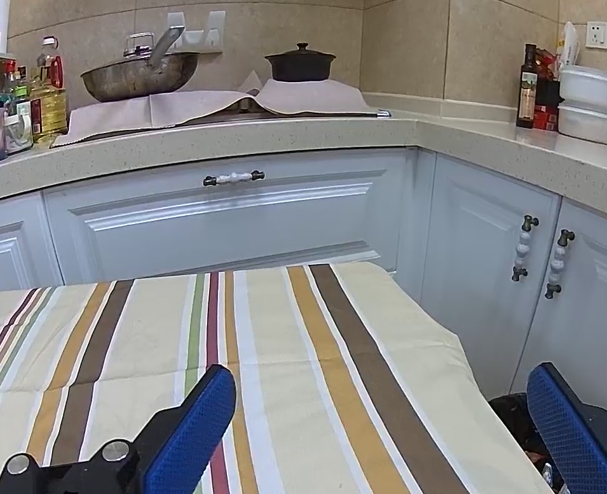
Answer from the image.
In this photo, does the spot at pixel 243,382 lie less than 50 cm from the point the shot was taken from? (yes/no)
yes
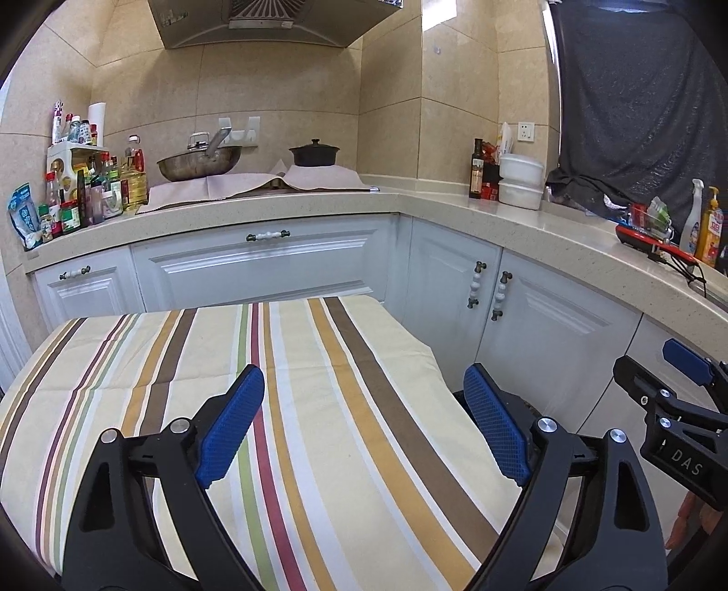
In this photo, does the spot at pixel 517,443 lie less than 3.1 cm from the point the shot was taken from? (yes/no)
no
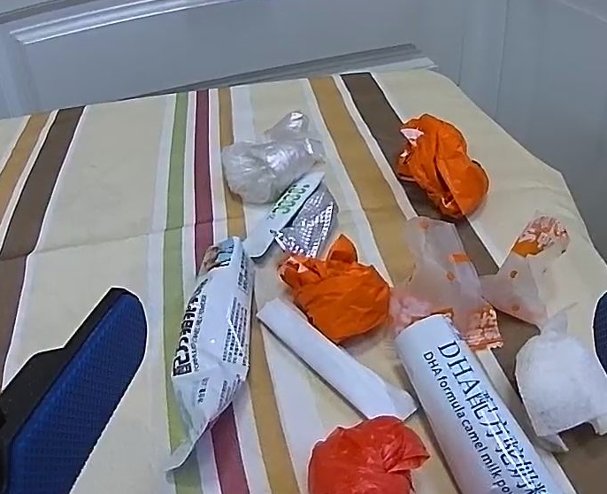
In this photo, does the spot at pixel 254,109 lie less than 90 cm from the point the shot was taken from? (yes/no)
yes
